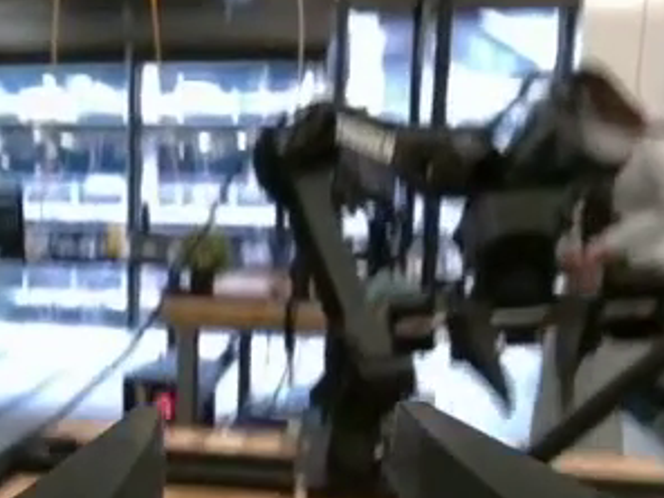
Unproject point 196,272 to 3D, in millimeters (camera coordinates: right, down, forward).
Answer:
(-404, 70, 2120)

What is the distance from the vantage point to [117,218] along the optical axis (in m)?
4.090

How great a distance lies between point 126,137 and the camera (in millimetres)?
4088

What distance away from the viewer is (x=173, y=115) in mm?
4105

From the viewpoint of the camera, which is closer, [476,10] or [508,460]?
[508,460]

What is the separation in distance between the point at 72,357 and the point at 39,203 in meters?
0.925

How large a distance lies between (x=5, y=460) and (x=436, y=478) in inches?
28.98

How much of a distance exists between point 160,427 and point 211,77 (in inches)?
165.50

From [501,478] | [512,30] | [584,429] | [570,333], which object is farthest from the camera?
[512,30]

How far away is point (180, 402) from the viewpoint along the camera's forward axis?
205.3cm

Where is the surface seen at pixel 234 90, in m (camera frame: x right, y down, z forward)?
(-0.560, -0.884, 4.133)

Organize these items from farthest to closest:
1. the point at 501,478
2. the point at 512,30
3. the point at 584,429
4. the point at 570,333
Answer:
the point at 512,30 > the point at 584,429 > the point at 570,333 > the point at 501,478

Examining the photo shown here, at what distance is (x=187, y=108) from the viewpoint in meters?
4.114

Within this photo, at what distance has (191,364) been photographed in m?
2.028

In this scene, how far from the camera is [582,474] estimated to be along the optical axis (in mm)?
794

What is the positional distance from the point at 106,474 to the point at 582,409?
72.4cm

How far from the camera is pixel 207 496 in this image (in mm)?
699

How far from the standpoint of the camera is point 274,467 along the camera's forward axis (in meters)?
0.751

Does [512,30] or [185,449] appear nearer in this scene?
[185,449]

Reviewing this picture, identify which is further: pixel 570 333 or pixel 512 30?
pixel 512 30

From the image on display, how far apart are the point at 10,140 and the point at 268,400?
2.581m

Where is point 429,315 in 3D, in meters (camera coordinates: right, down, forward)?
(0.067, 0.048, 0.537)

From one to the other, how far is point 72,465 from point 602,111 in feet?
1.793
